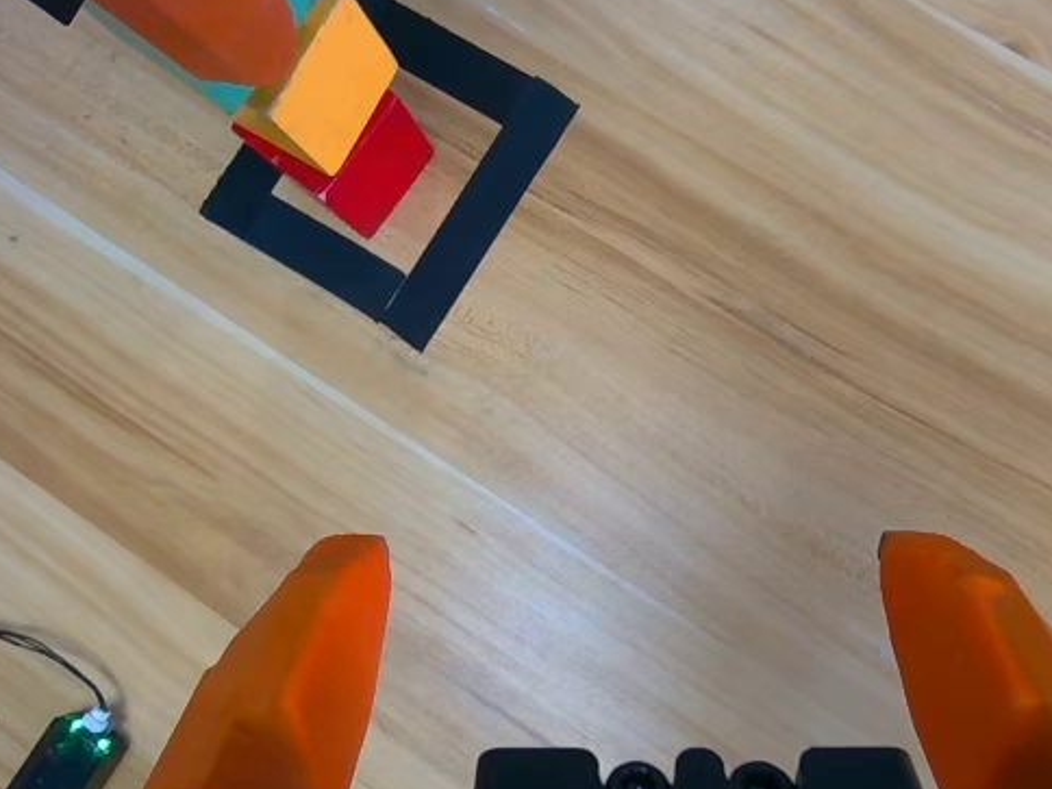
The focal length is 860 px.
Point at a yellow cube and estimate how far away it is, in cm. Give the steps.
Position in the image: (314, 116)
Opposite edges: (284, 149), (371, 22)
Size in pixels = √((371 - 284)² + (149 - 22)²) = 154 px
Physical size ≈ 4.3 cm
Distance from the camera = focal length × physical size / size in pixels = 860 × 4.3 / 154 = 24.0 cm
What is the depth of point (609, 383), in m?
0.292
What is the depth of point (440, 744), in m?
0.296
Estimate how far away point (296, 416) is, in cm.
30.5
